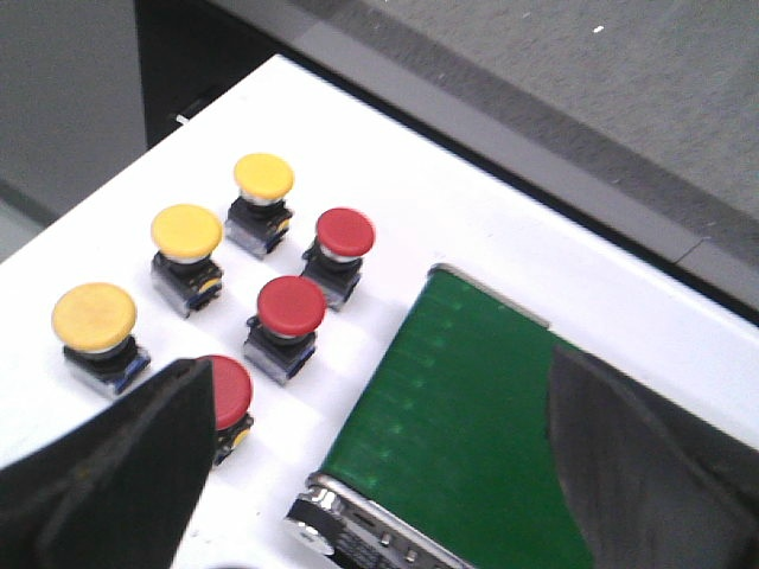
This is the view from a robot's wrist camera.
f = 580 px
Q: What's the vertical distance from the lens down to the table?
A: 35.1cm.
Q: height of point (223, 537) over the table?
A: 0.0cm.
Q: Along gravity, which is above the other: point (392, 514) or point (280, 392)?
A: Point (392, 514).
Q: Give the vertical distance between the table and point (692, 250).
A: 3.3cm.
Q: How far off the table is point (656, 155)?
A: 9.5cm.
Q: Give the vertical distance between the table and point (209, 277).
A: 3.9cm.
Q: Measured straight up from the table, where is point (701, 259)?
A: 3.0cm.
